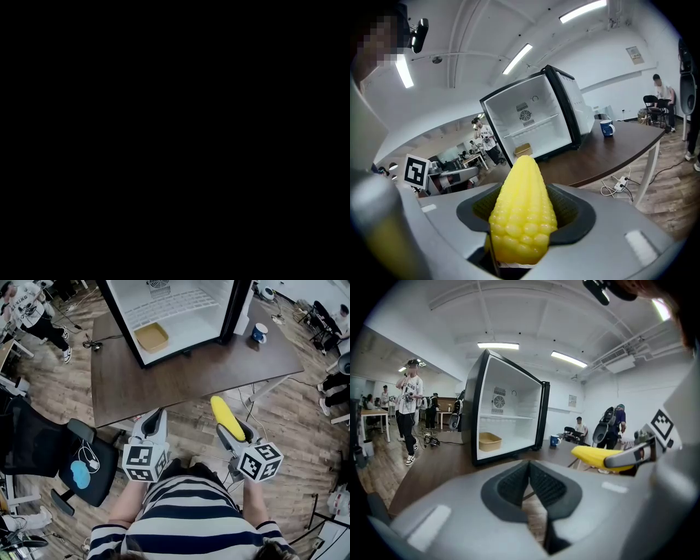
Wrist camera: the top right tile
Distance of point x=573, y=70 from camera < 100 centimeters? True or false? False.
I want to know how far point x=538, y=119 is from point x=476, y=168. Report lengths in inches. 22.0 inches.
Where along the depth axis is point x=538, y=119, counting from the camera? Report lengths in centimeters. 64.6 centimeters.
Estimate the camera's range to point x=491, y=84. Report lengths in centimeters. 299.3 centimeters.
